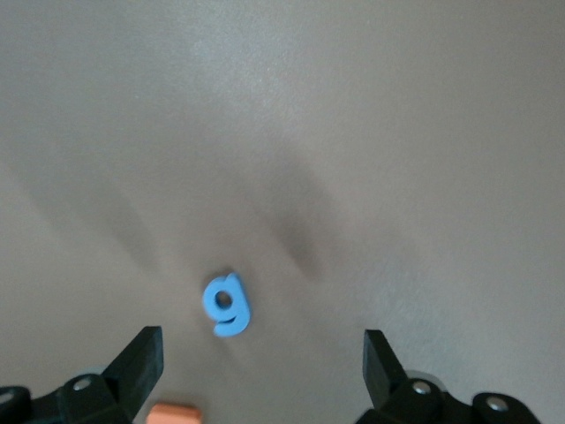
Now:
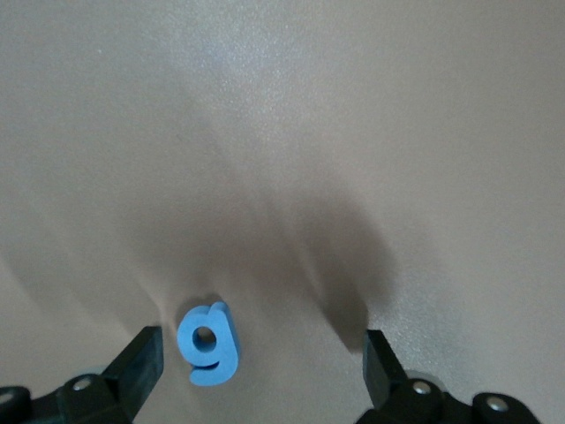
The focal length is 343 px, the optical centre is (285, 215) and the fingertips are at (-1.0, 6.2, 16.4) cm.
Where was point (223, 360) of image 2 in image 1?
[238, 316]
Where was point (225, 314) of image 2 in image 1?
[238, 281]
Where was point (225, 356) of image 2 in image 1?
[239, 313]
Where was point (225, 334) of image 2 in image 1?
[239, 296]
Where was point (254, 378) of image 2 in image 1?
[262, 331]
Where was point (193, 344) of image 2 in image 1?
[215, 305]
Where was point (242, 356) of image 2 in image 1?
[252, 313]
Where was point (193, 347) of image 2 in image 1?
[215, 307]
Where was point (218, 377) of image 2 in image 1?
[234, 329]
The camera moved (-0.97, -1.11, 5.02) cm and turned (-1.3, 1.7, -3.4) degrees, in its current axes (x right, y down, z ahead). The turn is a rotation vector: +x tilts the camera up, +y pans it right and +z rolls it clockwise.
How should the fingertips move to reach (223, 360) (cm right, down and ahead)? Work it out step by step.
Match in image 1: (238, 316)
Lens distortion: small
Corrected for the turn = (238, 316) rotated by (1.3, -1.7, 3.4) degrees = (222, 305)
Parallax in y = 305 - 360 = -55 px
Pixels from centre = 305 - 215 = 90 px
Depth = (focal length · move down - pixels from centre · move ahead) / parallax = (343 · (-1.11) - 90 · 5.02) / (-55) = (-380.73 - 451.8) / (-55) = -832.53 / (-55) = 15.1 cm
Right of the camera = (x - centre x) · depth / focal length = (223 - 285) · 15.1 / 343 = -2.7 cm
Down from the camera = (y - centre y) · depth / focal length = (360 - 215) · 15.1 / 343 = 6.4 cm
From the fingertips = (right, down, depth) - fingertips = (-2.7, 6.4, 15.1) - (-1.0, 6.2, 16.4) = (-1.7, 0.2, -1.3) cm
Between the fingers? yes
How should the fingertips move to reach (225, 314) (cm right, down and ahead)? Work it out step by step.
Match in image 1: (238, 281)
Lens distortion: small
Corrected for the turn = (238, 281) rotated by (1.3, -1.7, 3.4) degrees = (224, 270)
Parallax in y = 270 - 314 = -44 px
Pixels from centre = 270 - 215 = 55 px
Depth = (focal length · move down - pixels from centre · move ahead) / parallax = (343 · (-1.11) - 55 · 5.02) / (-44) = (-380.73 - 276.1) / (-44) = -656.83 / (-44) = 14.9 cm
Right of the camera = (x - centre x) · depth / focal length = (225 - 285) · 14.9 / 343 = -2.6 cm
Down from the camera = (y - centre y) · depth / focal length = (314 - 215) · 14.9 / 343 = 4.3 cm
From the fingertips = (right, down, depth) - fingertips = (-2.6, 4.3, 14.9) - (-1.0, 6.2, 16.4) = (-1.6, -1.9, -1.5) cm
Between the fingers? no
